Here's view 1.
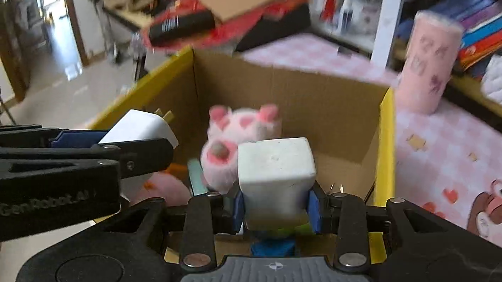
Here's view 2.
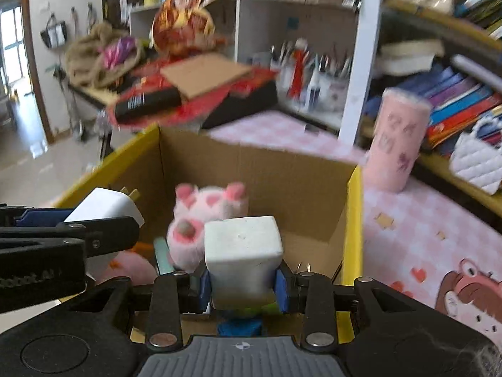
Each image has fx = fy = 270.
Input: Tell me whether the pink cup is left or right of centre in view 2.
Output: Right
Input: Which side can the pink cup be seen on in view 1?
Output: Right
